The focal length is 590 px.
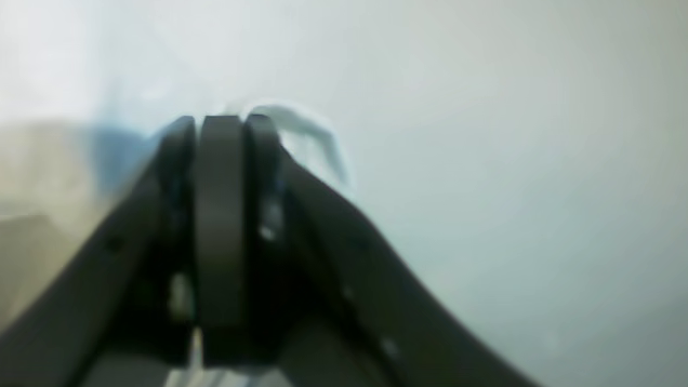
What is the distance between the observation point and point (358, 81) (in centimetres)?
18.7

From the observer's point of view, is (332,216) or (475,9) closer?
(332,216)

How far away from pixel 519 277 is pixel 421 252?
4.1cm

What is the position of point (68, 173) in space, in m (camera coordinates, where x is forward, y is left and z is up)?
(0.163, 0.080, 0.006)

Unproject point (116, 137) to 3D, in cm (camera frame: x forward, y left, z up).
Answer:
(16.6, 6.6, 1.6)

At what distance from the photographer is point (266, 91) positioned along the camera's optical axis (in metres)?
0.178

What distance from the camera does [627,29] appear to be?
0.712 feet

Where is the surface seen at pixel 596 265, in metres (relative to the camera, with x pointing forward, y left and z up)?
(0.232, -0.092, -0.026)

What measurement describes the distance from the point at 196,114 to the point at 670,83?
0.556ft

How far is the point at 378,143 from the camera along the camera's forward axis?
0.634ft

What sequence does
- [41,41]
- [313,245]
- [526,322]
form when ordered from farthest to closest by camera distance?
[526,322], [41,41], [313,245]

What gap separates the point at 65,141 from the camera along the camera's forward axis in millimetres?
161

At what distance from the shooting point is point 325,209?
93mm

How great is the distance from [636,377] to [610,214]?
7.0 centimetres

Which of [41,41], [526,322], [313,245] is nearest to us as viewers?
[313,245]

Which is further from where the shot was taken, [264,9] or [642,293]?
[642,293]

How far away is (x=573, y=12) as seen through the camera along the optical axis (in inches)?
8.21

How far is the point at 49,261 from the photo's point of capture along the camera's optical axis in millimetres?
165

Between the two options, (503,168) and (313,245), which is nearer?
(313,245)

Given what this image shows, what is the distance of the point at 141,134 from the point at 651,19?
17.8cm

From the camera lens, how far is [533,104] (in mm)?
210

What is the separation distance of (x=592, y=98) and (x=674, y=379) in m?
0.123
